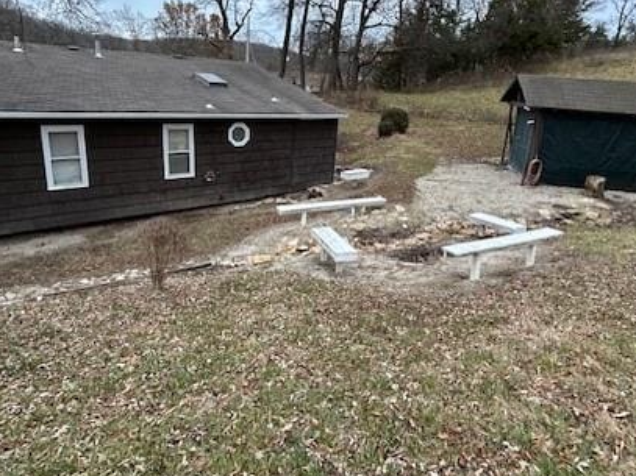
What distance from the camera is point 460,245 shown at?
5392mm

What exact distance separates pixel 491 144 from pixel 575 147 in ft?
20.3

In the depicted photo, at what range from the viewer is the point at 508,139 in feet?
44.4

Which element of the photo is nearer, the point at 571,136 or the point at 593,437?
the point at 593,437

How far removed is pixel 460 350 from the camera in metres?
3.71

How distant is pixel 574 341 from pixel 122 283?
5.53 m

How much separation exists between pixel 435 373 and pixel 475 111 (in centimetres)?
2081

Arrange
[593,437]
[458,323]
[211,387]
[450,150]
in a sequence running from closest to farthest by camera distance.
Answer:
[593,437], [211,387], [458,323], [450,150]

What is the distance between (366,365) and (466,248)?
2.37 metres

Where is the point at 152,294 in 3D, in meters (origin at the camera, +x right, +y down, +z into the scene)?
(-2.02, 0.66, 5.41)

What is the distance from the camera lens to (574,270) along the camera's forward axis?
5.30m

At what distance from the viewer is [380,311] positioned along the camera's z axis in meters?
4.52

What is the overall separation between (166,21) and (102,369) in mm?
37293

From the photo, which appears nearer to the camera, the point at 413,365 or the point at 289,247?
the point at 413,365

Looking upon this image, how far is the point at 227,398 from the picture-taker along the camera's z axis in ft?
10.9

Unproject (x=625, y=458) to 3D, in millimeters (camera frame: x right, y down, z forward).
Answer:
(1780, 1257, 2523)

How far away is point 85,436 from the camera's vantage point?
118 inches

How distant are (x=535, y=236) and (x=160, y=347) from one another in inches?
194

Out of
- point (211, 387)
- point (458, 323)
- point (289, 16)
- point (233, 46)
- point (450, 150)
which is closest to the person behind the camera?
point (211, 387)

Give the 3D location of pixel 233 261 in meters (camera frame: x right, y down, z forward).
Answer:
(-1.31, 0.34, 6.83)

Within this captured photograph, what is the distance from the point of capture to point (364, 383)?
3.40m

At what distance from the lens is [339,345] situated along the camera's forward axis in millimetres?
3931

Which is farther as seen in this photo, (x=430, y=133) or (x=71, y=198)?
(x=430, y=133)
